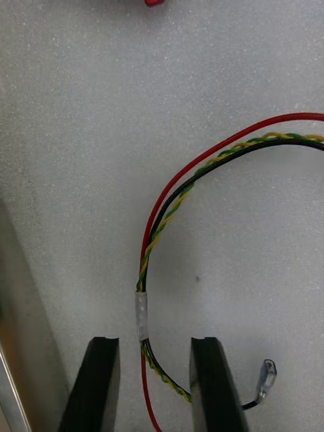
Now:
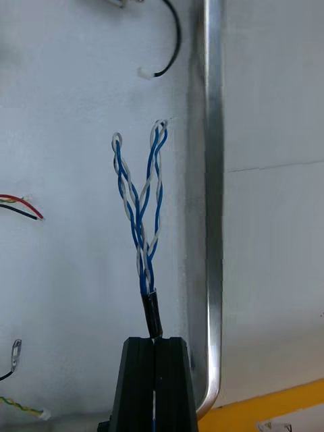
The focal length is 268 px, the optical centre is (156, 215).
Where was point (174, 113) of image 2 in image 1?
out of view
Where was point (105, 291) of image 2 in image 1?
out of view
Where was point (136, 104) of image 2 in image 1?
out of view
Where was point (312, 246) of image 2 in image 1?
out of view
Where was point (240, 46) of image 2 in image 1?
out of view
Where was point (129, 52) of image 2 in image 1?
out of view
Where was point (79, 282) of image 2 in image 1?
out of view
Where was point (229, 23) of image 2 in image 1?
out of view
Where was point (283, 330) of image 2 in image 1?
out of view
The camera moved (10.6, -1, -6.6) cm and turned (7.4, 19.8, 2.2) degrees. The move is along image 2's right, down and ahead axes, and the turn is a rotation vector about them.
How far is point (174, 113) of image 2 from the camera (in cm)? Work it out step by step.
In image 1: out of view, so can't triangulate
Depth ≈ 17.9 cm
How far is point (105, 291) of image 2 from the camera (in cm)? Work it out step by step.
In image 1: out of view, so can't triangulate
Depth ≈ 19.4 cm
